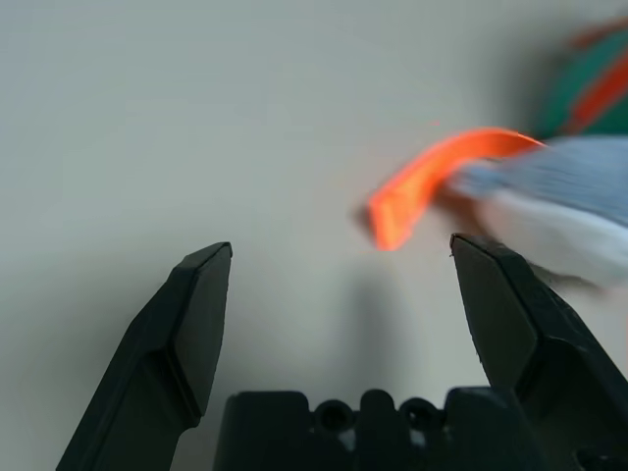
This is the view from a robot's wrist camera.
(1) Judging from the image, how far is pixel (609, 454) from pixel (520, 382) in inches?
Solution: That's roughly 0.8 in.
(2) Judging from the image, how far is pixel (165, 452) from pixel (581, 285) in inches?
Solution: That's roughly 8.8 in.
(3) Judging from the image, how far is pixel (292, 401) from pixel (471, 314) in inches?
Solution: That's roughly 2.6 in.
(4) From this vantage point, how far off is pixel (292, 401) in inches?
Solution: Pixel (292, 401) sits about 2.6 in away.
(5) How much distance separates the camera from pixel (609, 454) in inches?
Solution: Its depth is about 2.4 in.
